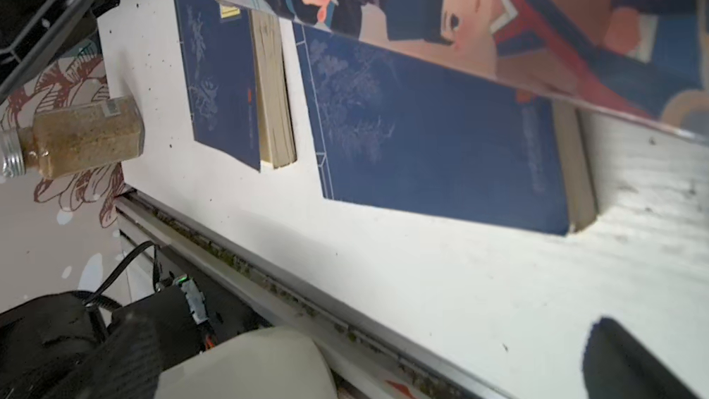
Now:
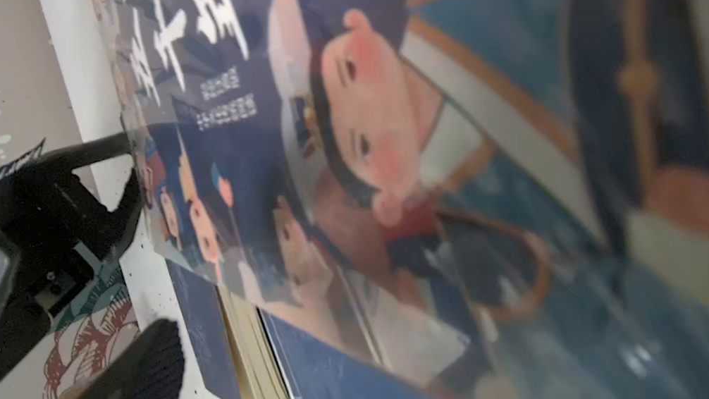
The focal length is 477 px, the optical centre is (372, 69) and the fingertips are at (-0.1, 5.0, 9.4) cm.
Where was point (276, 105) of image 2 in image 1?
out of view
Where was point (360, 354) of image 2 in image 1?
[520, 83]
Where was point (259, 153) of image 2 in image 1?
out of view
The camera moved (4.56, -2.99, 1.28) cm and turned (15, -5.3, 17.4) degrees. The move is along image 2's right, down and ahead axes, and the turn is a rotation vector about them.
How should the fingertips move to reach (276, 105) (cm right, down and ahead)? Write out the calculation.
In image 1: out of view, so can't triangulate
Depth by eye ≈ 9.1 cm
Right of the camera = (x − centre x) × depth / focal length = (276 − 372) × 9.1 / 477 = -1.8 cm
Down from the camera = (y − centre y) × depth / focal length = (105 − 69) × 9.1 / 477 = 0.7 cm
Offset = (right, down, depth) − fingertips = (-1.8, 0.7, 9.1) − (-0.1, 5.0, 9.4) = (-1.7, -4.3, -0.3) cm
Is that point where the fingertips would close? no
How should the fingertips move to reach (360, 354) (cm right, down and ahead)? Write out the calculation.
In image 1: (520, 83)
Lens distortion: small
With the camera's turn undone = (520, 83) rotated by (-15, 5.3, -17.4) degrees = (592, 157)
Shift in x = 592 − 360 = 232 px
Pixels from centre = 592 − 372 = 220 px
Depth = (focal length × move right − pixels from centre × move ahead) / shift = (477 × 4.56 − 220 × 1.28) / 232 = (2175.12 − 281.6) / 232 = 1893.52 / 232 = 8.2 cm
Right of the camera ≈ -0.2 cm
Down from the camera ≈ 4.6 cm
Offset = (right, down, depth) − fingertips = (-0.2, 4.6, 8.2) − (-0.1, 5.0, 9.4) = (-0.1, -0.4, -1.2) cm
Is that point where the fingertips would close? yes
